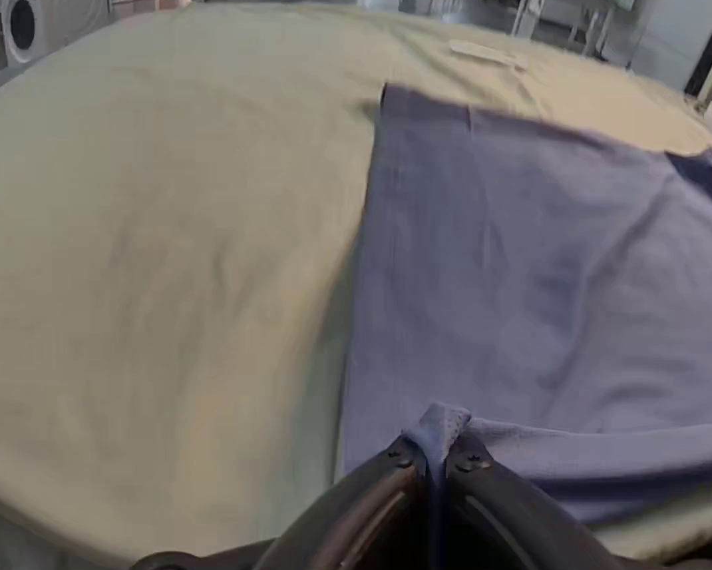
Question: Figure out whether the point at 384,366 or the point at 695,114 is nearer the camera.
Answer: The point at 384,366

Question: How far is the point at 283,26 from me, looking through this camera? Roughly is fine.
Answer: 64 centimeters

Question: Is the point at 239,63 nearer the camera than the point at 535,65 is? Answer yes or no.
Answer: Yes

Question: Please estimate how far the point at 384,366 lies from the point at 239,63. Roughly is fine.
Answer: 48 centimeters

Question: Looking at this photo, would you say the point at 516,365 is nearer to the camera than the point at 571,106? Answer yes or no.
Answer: Yes

